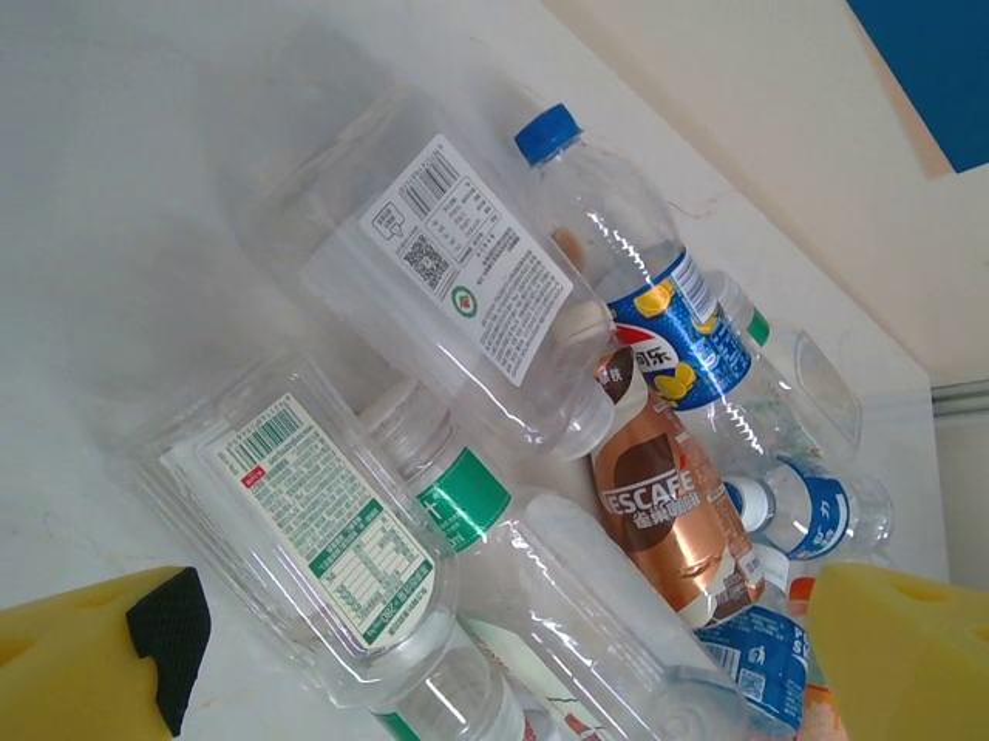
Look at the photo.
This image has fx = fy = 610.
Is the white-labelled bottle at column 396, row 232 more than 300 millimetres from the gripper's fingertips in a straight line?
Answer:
no
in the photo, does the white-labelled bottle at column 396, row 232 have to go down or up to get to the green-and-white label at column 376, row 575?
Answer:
down
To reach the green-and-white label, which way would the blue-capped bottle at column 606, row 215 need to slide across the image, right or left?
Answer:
left
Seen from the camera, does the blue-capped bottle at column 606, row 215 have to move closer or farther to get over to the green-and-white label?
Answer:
closer
